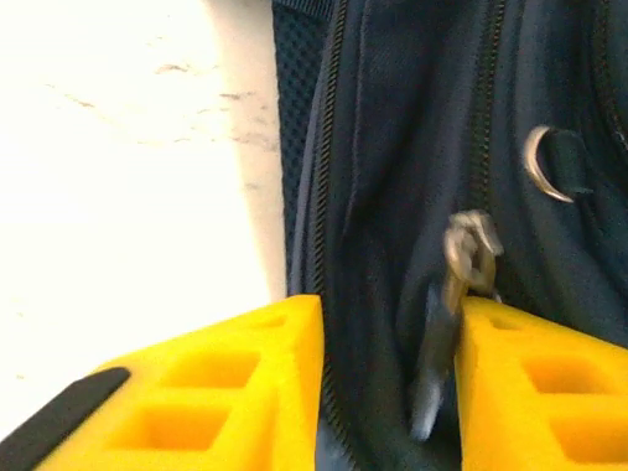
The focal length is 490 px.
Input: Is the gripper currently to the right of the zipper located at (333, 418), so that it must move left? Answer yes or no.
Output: yes
